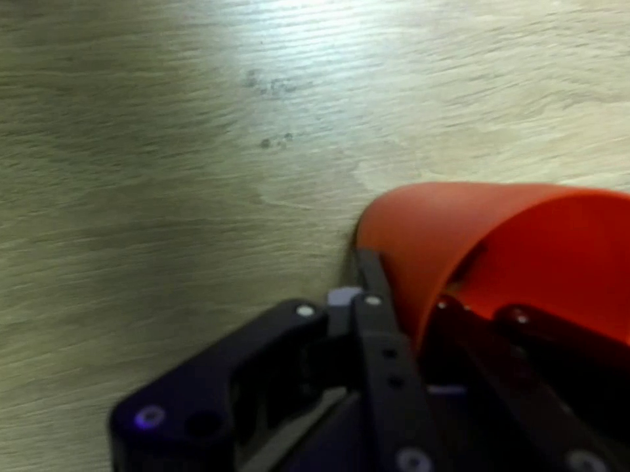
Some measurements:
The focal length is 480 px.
1. What's the z-distance of the point at x=243, y=305 from the camera? Report lengths in centimeters. No need to be exact.
About 27 cm.
2. For this image, determine the depth of the point at x=114, y=168. Report lengths in centimeters. No need to be exact.
About 25 cm.
3. How far is the point at x=525, y=31 from me, looking through this camera? Report lengths in centimeters. No need to be exact.
About 27 cm.
4. Estimate how far the point at x=243, y=305 lies from the point at x=114, y=168 in the physical scene. Report lengths in centimeters. No need to be exact.
About 10 cm.
5. Depth estimate for the point at x=87, y=120, please. Report lengths in centimeters. No need to be exact.
About 24 cm.
6. Camera distance of the point at x=79, y=381? Report lengths in centimeters. No need to be exact.
About 26 cm.
